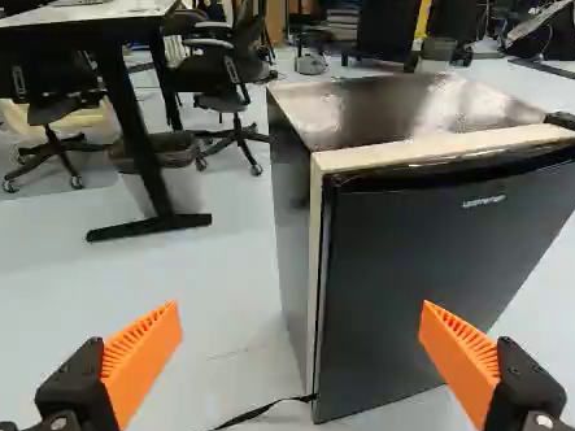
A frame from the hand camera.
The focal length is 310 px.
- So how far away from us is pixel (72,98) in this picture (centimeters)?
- Its depth is about 171.0 centimeters.
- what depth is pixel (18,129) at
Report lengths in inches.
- That's 96.3 inches.
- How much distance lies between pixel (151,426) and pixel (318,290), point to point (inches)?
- That's roughly 28.6 inches.
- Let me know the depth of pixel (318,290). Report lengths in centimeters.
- 50.1 centimeters, roughly.
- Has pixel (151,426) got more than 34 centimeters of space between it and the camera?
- Yes
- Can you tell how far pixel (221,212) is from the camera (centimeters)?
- Pixel (221,212) sits about 164.5 centimeters away.
